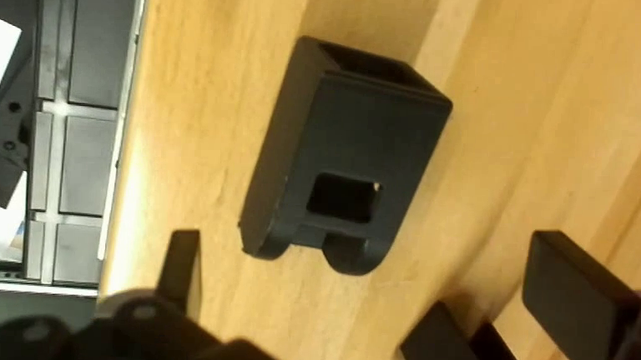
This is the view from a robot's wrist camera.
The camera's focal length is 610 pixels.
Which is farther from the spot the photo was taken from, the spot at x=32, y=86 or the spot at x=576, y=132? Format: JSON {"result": "spot at x=32, y=86"}
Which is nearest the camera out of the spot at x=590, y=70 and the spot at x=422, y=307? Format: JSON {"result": "spot at x=590, y=70"}
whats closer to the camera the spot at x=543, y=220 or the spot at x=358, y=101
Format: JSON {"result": "spot at x=358, y=101"}
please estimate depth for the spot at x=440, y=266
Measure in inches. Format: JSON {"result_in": 11.3}
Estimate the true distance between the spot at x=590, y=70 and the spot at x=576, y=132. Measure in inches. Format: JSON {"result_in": 1.0}
